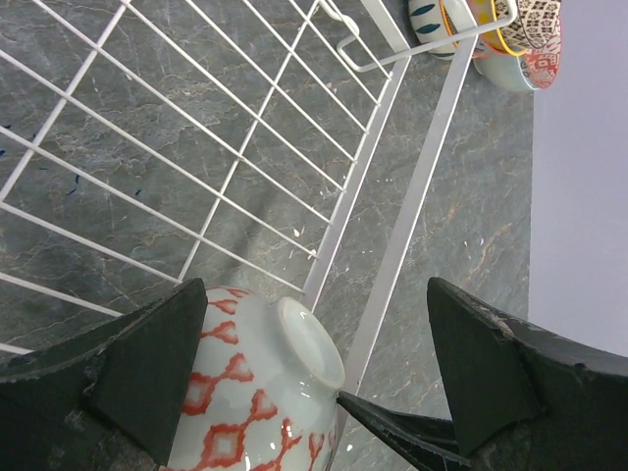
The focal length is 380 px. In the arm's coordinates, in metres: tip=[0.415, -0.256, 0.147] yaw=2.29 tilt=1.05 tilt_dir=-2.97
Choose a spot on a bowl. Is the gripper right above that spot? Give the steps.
Bowl: pixel (531, 31)
Where the gripper would land: (177, 259)
Offset right in the picture ≈ 0.269 m
Offset up in the picture ≈ 0.187 m
Picture right, in the arm's axes = (cos(yaw), sin(yaw)) = (cos(2.29), sin(2.29)) = (-0.659, 0.752)
Picture up, in the arm's axes = (-sin(yaw), cos(yaw)) = (-0.752, -0.659)
Move = offset right × picture right + offset up × picture up = 0.269 × (-0.659, 0.752) + 0.187 × (-0.752, -0.659) = (-0.318, 0.079) m
New position = tip + move = (0.415, -0.256) + (-0.318, 0.079) = (0.097, -0.177) m
Length of the move = √((-0.318)² + 0.079²) = 0.328 m
Lined up (within 0.02 m)? 0.328 ≥ 0.02, so no
